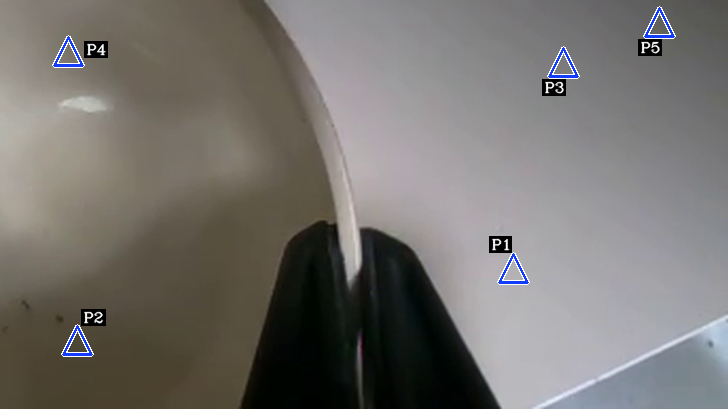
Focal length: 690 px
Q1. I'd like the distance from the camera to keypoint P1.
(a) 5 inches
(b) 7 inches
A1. b

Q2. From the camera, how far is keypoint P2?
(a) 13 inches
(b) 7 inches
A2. b

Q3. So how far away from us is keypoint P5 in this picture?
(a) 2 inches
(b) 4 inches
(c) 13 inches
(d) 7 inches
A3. d

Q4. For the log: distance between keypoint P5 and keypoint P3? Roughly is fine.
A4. 1 inch

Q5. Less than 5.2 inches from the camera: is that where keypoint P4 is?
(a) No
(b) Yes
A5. a

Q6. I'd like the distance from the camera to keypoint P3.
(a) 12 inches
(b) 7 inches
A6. b

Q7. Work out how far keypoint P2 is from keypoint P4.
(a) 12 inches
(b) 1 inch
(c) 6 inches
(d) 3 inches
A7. d

